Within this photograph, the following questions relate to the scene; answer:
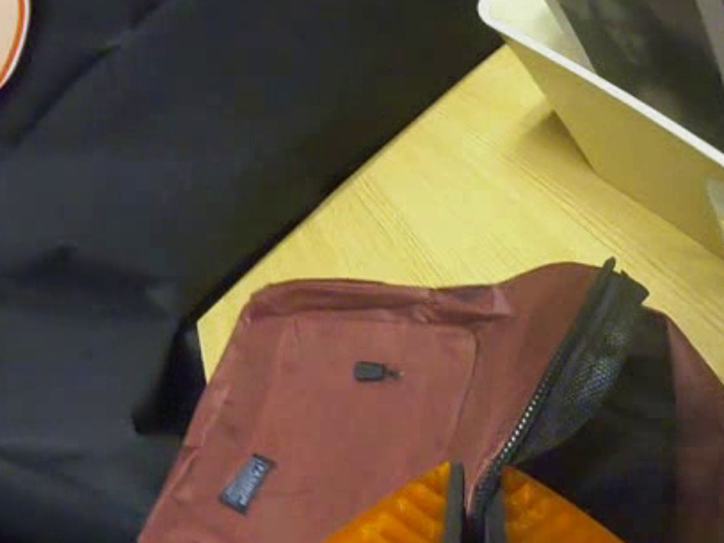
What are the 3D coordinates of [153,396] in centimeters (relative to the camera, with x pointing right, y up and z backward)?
(-25.7, -17.1, -63.9)

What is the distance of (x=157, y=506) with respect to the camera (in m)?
0.366

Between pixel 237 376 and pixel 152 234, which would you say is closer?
pixel 237 376

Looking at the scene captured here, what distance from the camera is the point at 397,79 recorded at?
0.569 metres

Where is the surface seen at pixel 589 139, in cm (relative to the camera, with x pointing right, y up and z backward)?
(16.1, 10.7, -36.8)

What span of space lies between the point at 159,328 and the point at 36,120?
337 millimetres

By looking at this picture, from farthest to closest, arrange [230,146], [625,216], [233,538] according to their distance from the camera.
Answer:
[230,146]
[625,216]
[233,538]

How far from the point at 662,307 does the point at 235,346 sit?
1.014ft

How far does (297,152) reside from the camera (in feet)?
1.946

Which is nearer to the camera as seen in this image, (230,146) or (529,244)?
(529,244)

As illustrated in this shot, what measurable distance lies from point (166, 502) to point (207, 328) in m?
0.355

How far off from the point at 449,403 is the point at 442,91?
42.7 cm

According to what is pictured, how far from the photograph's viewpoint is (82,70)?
0.427 meters

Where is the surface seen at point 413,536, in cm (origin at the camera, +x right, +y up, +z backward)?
(0.9, -6.4, -10.8)

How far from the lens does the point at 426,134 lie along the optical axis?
0.600 meters

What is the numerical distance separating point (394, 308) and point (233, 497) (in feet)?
0.608

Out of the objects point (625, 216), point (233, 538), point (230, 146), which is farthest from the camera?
point (230, 146)

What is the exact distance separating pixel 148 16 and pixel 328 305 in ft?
1.040

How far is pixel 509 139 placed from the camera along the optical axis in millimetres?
513

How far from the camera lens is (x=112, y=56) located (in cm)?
42.9

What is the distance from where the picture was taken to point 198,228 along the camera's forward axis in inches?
24.13

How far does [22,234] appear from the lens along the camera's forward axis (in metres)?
0.522

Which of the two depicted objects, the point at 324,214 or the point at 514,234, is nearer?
the point at 514,234
